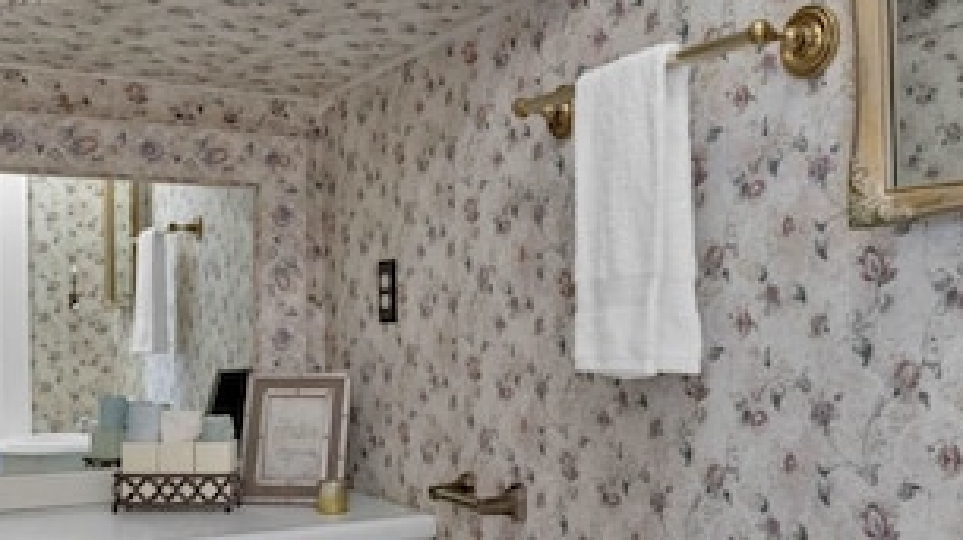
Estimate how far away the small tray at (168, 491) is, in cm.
229.1
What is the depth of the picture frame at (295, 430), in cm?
242.8
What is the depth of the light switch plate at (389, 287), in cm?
235.2
